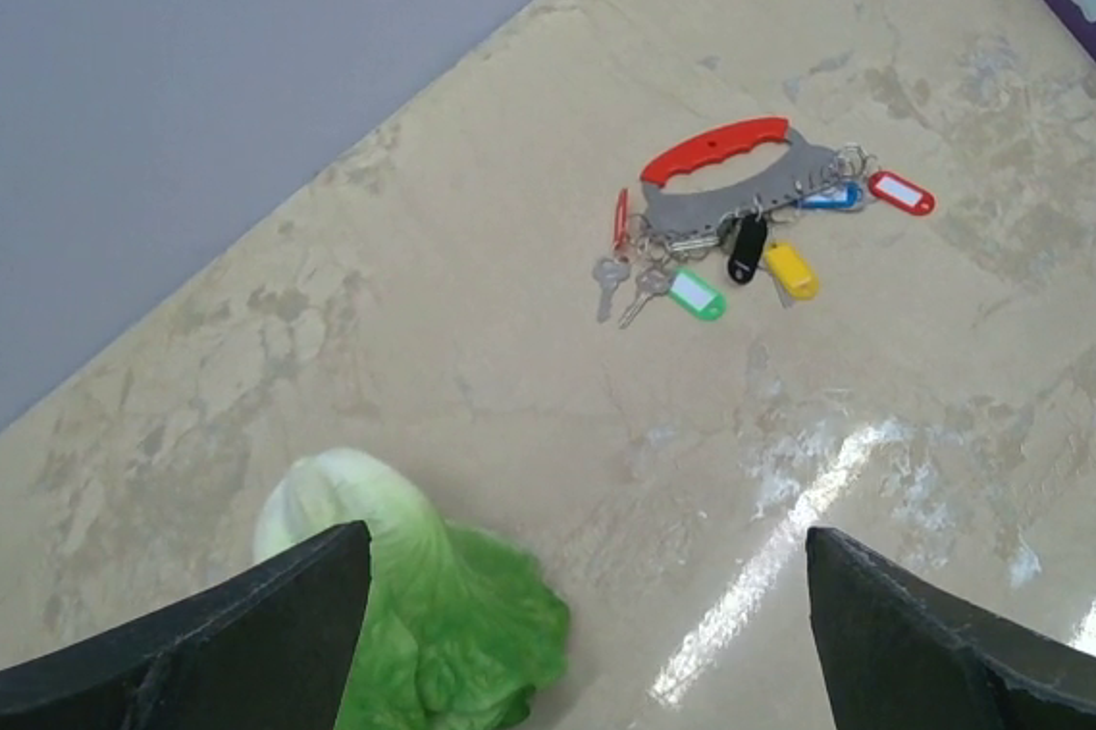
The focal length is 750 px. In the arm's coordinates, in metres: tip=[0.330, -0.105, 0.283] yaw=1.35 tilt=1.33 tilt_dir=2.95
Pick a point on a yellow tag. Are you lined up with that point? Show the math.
Yellow tag: at (782, 262)
Going straight down, the gripper lands at: (674, 712)
Error right in the image ≈ 0.083 m
Error up in the image ≈ 0.278 m
Image right, in the arm's axes = (cos(yaw), sin(yaw)) = (cos(1.35), sin(1.35)) = (0.219, 0.976)
Image up, in the arm's axes = (-sin(yaw), cos(yaw)) = (-0.976, 0.219)
Move = error right × image right + error up × image up = 0.083 × (0.219, 0.976) + 0.278 × (-0.976, 0.219) = (-0.253, 0.142) m
New position = tip + move = (0.330, -0.105) + (-0.253, 0.142) = (0.077, 0.037) m
Length of the move = √((-0.253)² + 0.142²) = 0.290 m
Lined up (within 0.02 m)? 0.290 ≥ 0.02, so no
